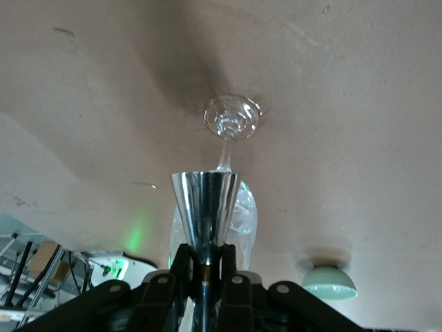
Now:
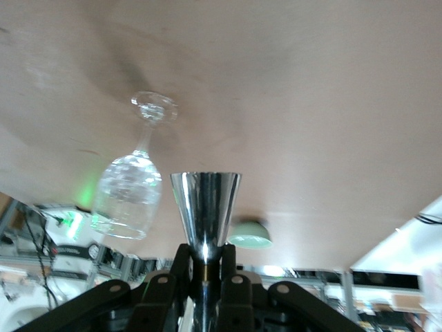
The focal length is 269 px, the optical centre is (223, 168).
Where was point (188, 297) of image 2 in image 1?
moved
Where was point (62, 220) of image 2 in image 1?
[108, 268]
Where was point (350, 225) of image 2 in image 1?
out of view
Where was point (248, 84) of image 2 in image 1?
[363, 70]
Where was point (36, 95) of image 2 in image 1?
[95, 116]
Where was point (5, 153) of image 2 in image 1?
[56, 192]
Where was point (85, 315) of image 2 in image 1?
on the gripper
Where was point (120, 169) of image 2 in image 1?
hidden
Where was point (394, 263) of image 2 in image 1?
out of view
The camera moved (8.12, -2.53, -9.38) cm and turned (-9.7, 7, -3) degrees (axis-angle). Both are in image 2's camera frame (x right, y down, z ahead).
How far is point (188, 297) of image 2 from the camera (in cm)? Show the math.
Same point in image 1: it moved, so can't triangulate
Depth by eye ≈ 14.1 cm
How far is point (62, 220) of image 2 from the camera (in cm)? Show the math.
Same point in image 1: (108, 268)
Lens distortion: small
Without the rotation = (108, 268) rotated by (9.7, -7, 3) degrees = (69, 216)
Disparity in x = 69 - 62 = 7 px, too small to triangulate
Depth by eye ≈ 86.6 cm
